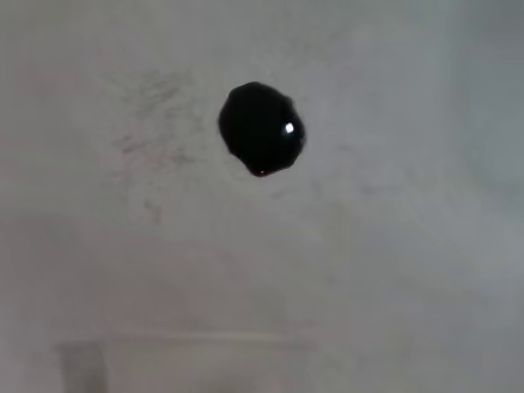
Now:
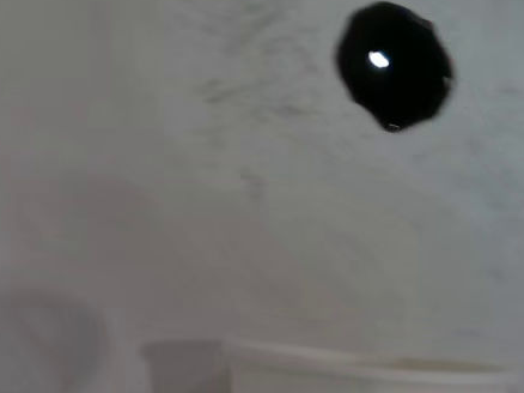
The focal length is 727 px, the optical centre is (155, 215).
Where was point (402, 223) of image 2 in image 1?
[265, 244]
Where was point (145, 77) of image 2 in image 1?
[75, 132]
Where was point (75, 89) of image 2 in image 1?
[22, 140]
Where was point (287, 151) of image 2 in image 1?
[181, 189]
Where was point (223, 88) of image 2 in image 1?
[133, 142]
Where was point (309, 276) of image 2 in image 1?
[195, 282]
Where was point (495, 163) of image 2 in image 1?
[333, 201]
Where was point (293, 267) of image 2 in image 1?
[184, 275]
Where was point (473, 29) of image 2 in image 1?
[318, 103]
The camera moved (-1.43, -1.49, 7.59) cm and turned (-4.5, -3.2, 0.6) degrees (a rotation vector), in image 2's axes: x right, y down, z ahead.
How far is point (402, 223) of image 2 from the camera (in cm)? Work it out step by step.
Same point in image 1: (265, 244)
Lens distortion: small
Corrected for the turn = (265, 244) rotated by (4.5, 3.2, -0.6) degrees = (307, 185)
Parallax in x = 307 − 402 = -95 px
Pixels from centre = 307 − 155 = 152 px
Depth = (focal length × move right − pixels from centre × move ahead) ÷ parallax = (727 × (-1.43) − 152 × 7.59) ÷ (-95) = (-1039.61 − 1153.68) ÷ (-95) = -2193.29 ÷ (-95) = 23.1 cm
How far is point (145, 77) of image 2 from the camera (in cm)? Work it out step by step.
Same point in image 1: (75, 132)
Lens distortion: small
Corrected for the turn = (75, 132) rotated by (4.5, 3.2, -0.6) degrees = (114, 75)
Parallax in x = 114 − 145 = -31 px
Pixels from centre = 114 − 155 = -41 px
Depth = (focal length × move right − pixels from centre × move ahead) ÷ parallax = (727 × (-1.43) − (-41) × 7.59) ÷ (-31) = (-1039.61 − (-311.19)) ÷ (-31) = -728.42 ÷ (-31) = 23.5 cm
